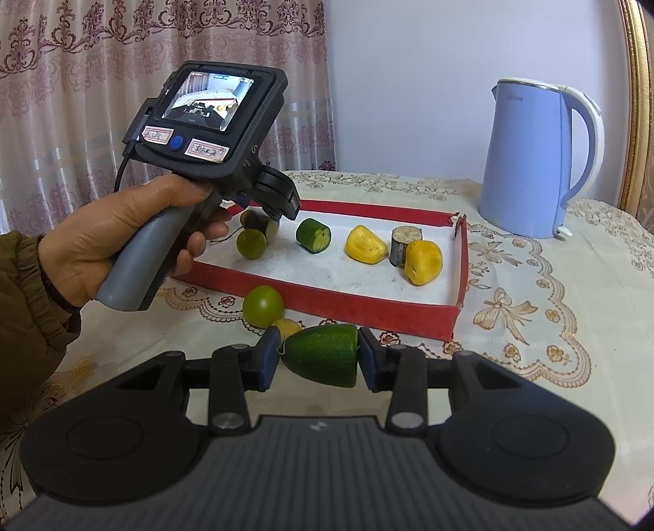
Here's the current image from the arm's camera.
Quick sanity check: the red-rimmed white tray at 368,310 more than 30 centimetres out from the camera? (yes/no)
No
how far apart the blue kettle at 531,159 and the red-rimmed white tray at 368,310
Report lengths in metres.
~0.33 metres
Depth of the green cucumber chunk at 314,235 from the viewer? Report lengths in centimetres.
~34 centimetres
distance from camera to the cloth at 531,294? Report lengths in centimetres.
~26 centimetres
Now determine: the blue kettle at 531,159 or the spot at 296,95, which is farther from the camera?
The spot at 296,95
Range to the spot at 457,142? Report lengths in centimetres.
~101 centimetres
